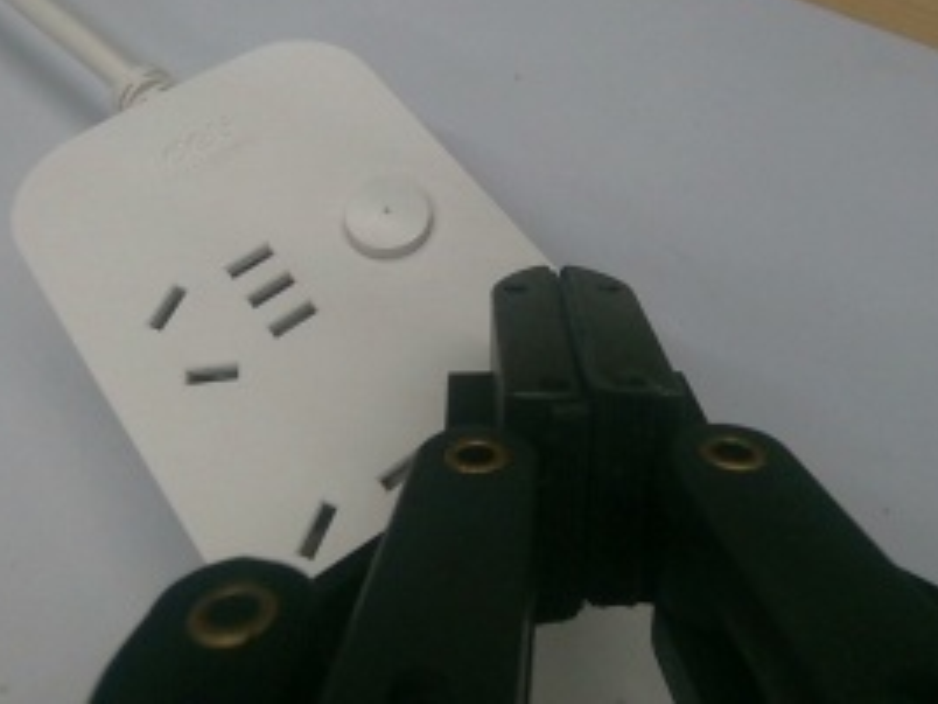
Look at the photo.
What's the actual width across the round button seen at (x=386, y=222)?
It's about 0.6 inches across.

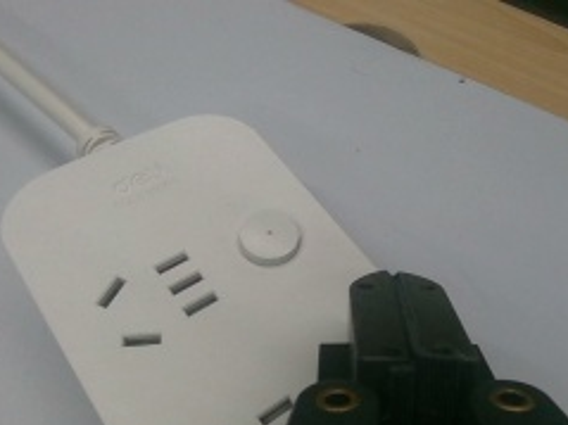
What's the actual width across the round switch button seen at (x=269, y=238)?
It's about 0.6 inches across.

